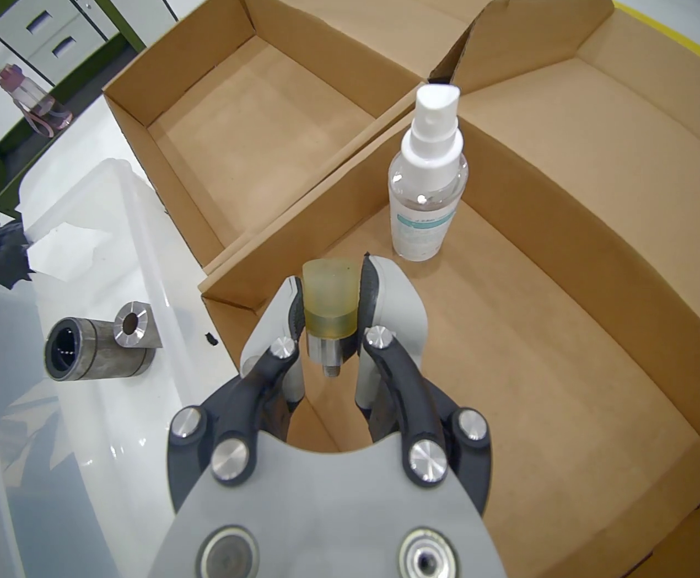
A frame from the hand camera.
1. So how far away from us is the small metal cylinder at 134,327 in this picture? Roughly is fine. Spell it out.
two hundred sixteen millimetres
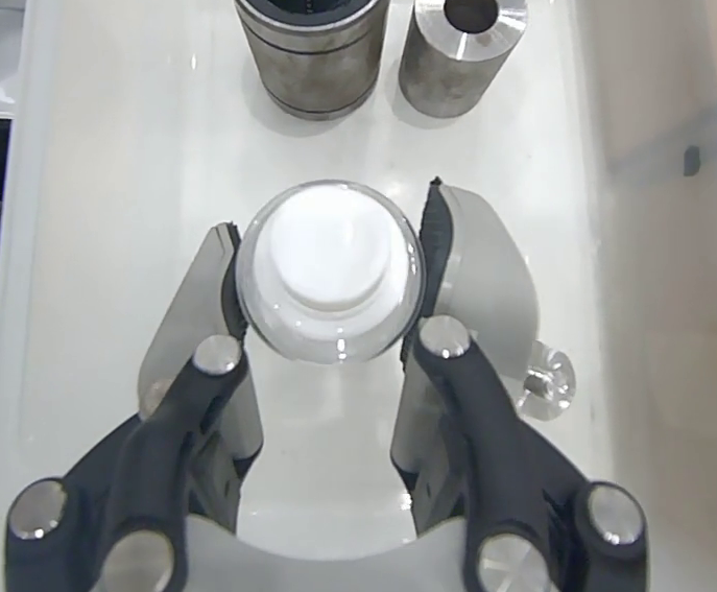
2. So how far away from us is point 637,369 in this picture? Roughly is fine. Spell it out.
one hundred eighty-eight millimetres
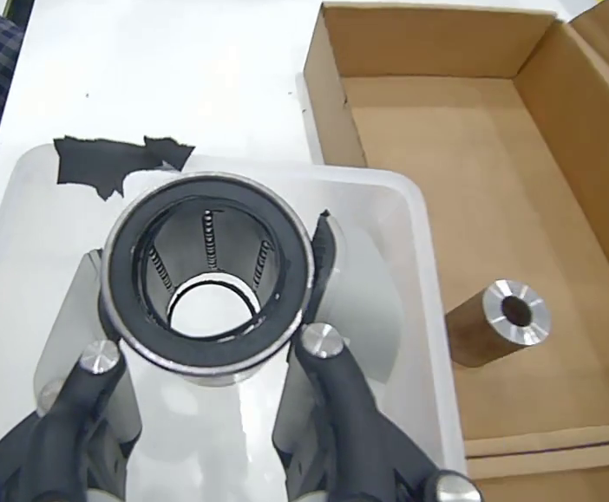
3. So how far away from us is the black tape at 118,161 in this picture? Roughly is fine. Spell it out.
one hundred ninety millimetres
